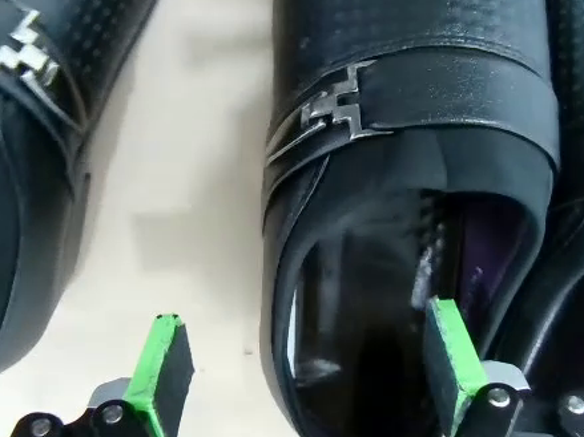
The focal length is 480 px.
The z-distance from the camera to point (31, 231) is 133 mm.
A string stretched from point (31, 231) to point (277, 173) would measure 77 mm.
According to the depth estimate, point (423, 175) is 105 mm from the camera.
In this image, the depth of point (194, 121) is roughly 192 mm.
